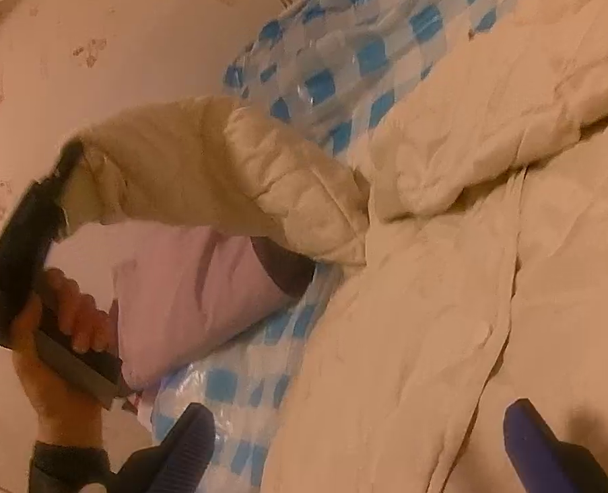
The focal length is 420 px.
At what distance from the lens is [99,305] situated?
0.954 meters

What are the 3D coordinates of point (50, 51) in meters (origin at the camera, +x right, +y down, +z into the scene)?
(-0.834, -0.651, 1.052)

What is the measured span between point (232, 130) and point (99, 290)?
2.530 ft

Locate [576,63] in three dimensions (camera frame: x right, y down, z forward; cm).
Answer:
(13.7, -10.2, 16.8)

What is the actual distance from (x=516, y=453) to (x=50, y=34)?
60.76 inches

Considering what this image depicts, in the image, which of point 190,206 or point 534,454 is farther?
point 190,206

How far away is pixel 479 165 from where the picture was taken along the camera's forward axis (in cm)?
24.4

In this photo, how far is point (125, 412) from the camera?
3.095 ft

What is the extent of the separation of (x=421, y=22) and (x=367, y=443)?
0.595m

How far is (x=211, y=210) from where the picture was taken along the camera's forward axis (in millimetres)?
388

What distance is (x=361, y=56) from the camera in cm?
64.4

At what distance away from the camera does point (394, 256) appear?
1.143 feet

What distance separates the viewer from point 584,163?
179mm

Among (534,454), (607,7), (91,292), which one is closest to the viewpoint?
(534,454)

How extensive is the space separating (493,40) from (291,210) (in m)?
0.233

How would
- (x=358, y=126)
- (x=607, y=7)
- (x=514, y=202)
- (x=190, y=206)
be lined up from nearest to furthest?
(x=607, y=7)
(x=514, y=202)
(x=190, y=206)
(x=358, y=126)

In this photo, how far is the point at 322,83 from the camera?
69.8 cm

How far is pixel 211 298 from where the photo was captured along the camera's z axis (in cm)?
67.8

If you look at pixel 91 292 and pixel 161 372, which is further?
pixel 91 292

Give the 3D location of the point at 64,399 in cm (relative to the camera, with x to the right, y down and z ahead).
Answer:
(-20.3, 11.7, 28.5)

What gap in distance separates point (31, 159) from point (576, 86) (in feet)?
4.136

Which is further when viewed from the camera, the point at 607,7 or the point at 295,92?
the point at 295,92

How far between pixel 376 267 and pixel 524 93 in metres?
0.208
